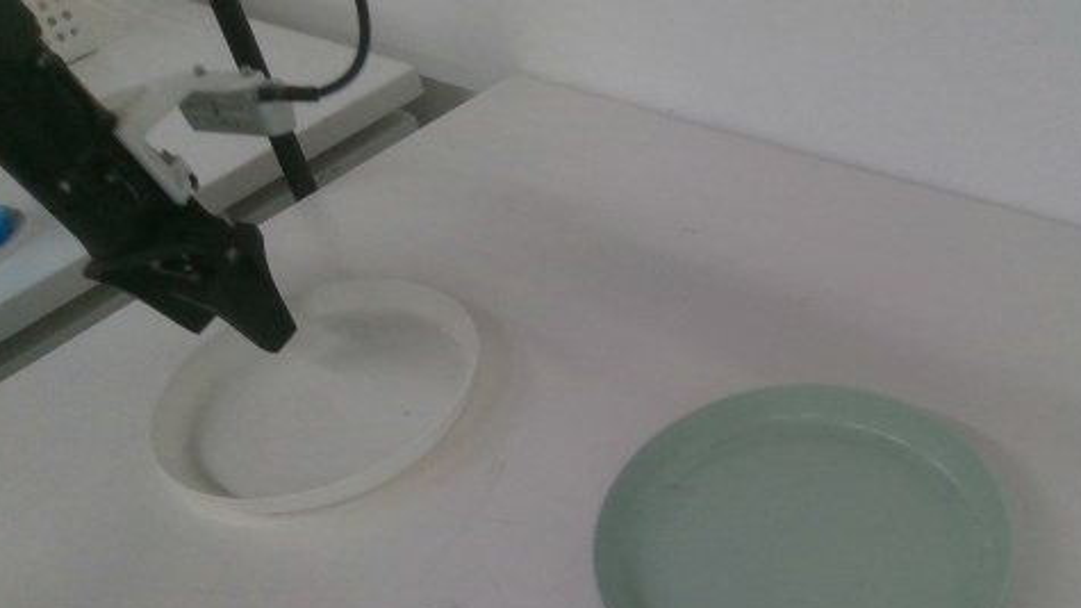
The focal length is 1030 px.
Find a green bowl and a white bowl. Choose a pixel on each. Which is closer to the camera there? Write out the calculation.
Green bowl: at (799, 543), depth ≈ 47.8 cm
White bowl: at (319, 392), depth ≈ 61.4 cm
Depths: 47.8 < 61.4
Closer to the camera: green bowl
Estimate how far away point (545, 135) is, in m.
0.800
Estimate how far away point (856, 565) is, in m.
0.464
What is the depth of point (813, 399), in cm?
53.5
